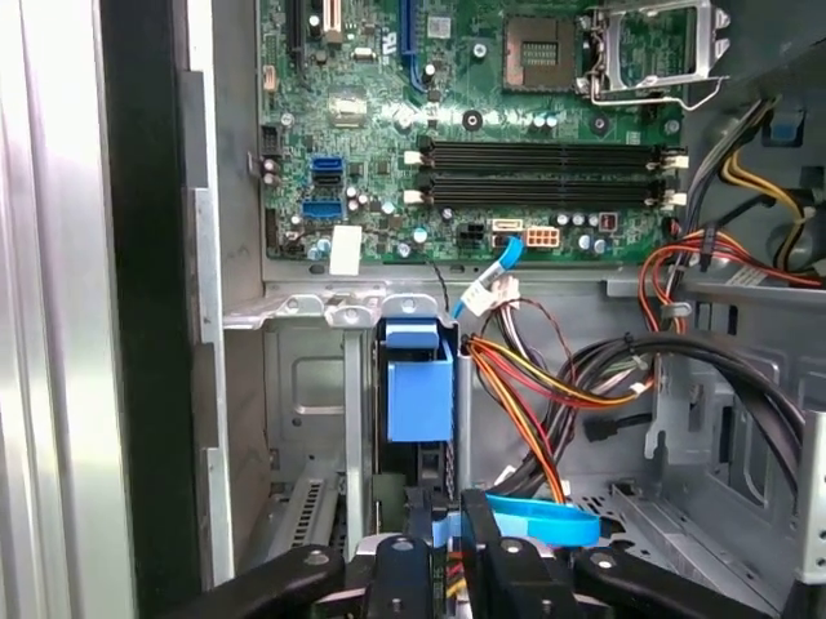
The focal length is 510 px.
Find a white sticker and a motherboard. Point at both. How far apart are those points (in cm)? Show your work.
White sticker: at (345, 254), depth ≈ 23.7 cm
Motherboard: at (429, 123), depth ≈ 29.1 cm
Offset across the image ≈ 9.1 cm
Depth offset = 29.1 - 23.7 = 5.4 cm
Distance = sqrt(offset across the image^2 + depth offset^2) = sqrt(9.1^2 + 5.4^2) = 10.6 cm
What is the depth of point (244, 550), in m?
0.24
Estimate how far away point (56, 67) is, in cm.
13.3
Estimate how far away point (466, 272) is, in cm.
31.1
